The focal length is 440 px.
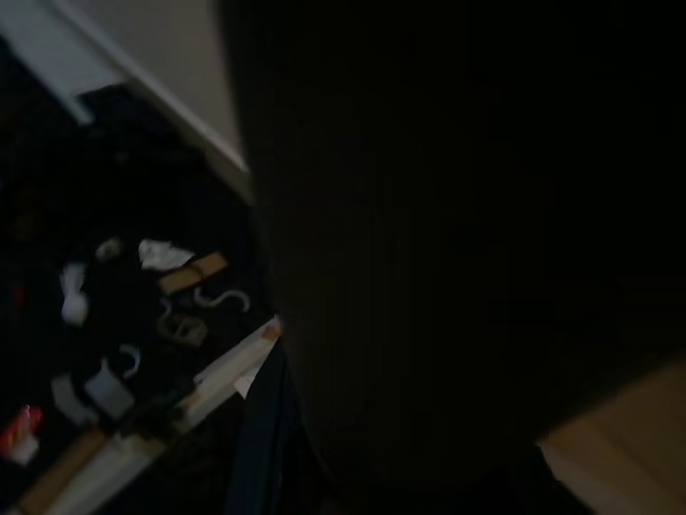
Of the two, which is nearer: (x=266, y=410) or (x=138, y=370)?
(x=266, y=410)

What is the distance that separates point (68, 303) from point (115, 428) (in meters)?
0.255

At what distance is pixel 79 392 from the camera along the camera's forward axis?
70.4 cm

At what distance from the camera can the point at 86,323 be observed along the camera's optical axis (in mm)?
781

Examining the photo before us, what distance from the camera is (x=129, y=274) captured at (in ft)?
2.791

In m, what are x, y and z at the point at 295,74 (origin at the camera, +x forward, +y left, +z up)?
(0.042, 0.005, 0.018)

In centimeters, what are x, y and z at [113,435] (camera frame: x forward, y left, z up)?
(68.8, 37.1, -28.9)

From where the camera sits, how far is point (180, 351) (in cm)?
78.4

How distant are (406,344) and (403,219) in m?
0.015

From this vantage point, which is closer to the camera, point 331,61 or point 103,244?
point 331,61

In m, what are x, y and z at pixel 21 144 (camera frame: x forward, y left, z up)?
(0.881, 0.663, 0.230)

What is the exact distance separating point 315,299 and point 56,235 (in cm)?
100.3

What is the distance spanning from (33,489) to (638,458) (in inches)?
41.20

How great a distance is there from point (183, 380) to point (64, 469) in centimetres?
20.8

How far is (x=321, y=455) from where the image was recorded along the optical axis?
0.208 feet

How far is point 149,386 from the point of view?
74.0 centimetres

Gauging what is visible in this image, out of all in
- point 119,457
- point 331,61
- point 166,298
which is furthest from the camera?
point 166,298

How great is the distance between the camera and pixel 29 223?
842 millimetres

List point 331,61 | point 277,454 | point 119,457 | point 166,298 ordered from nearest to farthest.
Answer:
point 331,61, point 277,454, point 119,457, point 166,298

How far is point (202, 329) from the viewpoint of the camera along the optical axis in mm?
798

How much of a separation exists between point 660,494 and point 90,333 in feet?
3.594

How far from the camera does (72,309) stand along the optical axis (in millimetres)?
779

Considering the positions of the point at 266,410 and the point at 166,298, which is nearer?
the point at 266,410
